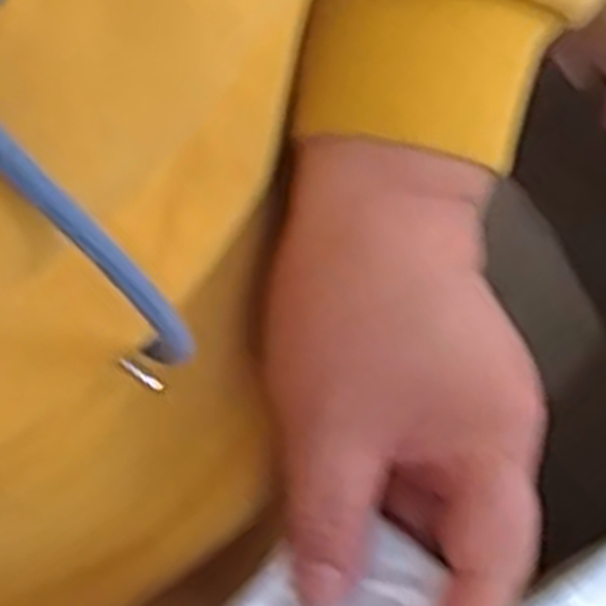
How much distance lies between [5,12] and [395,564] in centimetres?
20.0

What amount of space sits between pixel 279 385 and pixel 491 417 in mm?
57

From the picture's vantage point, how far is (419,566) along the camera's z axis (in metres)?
0.343

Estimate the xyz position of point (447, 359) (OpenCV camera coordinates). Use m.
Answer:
(0.038, 0.015, 0.314)

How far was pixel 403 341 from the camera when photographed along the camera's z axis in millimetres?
314

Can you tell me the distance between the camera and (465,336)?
1.039 feet

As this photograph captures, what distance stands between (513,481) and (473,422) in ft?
0.068

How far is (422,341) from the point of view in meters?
0.313

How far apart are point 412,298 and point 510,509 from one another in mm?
62

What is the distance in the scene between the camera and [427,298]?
0.316 metres

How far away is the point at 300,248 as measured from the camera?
32.8 cm

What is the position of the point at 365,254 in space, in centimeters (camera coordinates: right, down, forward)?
(1.7, -1.3, 32.0)

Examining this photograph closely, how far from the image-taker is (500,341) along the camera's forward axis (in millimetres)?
324

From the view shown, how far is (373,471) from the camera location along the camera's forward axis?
0.323 metres

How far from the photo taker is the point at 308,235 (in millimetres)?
327

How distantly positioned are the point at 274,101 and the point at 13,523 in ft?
0.450

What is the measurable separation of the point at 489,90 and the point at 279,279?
79mm

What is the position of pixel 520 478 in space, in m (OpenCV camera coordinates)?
(0.058, 0.047, 0.323)
